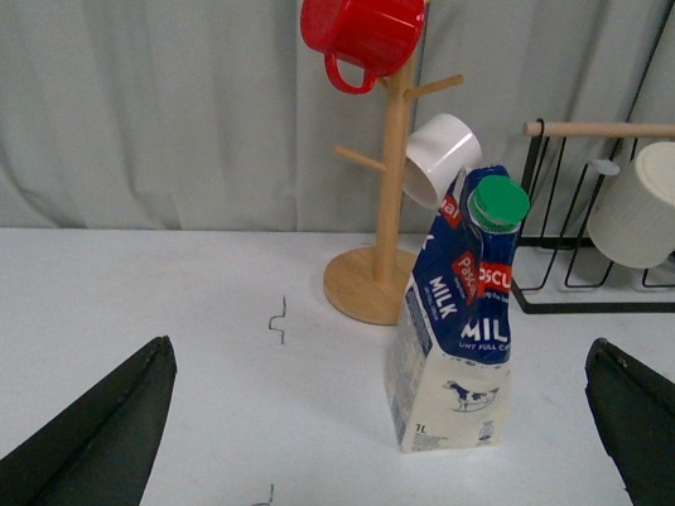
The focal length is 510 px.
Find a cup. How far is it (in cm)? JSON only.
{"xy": [360, 14], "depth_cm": 34.8}
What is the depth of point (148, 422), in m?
0.088
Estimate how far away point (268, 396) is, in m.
0.416
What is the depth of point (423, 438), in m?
0.363
